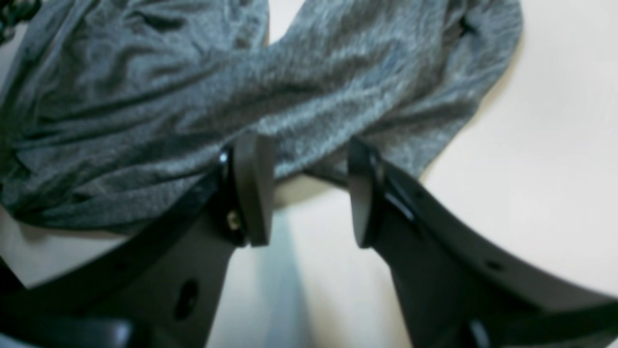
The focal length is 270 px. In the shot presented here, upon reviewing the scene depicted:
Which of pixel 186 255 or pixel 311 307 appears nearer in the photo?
pixel 186 255

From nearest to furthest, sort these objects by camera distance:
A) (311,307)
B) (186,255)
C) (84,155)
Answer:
(186,255), (311,307), (84,155)

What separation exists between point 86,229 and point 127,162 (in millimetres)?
57

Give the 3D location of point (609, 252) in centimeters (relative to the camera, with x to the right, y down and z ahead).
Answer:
(15.5, 4.0, 13.4)

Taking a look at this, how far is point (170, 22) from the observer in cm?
25.0

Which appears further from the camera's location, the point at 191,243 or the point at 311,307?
the point at 311,307

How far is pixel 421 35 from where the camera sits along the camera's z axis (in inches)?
7.52

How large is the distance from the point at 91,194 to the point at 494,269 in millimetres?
247

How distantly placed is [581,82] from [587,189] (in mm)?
75

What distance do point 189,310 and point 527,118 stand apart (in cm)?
21.0

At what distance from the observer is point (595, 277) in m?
0.131

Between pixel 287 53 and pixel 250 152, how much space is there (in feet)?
0.472

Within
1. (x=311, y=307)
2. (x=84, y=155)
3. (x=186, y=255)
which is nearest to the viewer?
(x=186, y=255)

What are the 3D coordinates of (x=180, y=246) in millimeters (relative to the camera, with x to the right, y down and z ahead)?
(-31, 17, 63)

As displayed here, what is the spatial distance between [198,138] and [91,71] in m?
0.135

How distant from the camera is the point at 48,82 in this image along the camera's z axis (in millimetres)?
236

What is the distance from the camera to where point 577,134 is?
159 mm

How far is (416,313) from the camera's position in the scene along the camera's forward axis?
73mm

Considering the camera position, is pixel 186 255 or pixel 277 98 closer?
pixel 186 255

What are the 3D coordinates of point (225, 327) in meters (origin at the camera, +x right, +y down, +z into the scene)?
(-0.051, 0.092, 0.159)

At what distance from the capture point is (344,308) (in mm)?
148

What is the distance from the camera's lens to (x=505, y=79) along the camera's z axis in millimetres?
180

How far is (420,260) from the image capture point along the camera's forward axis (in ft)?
0.224
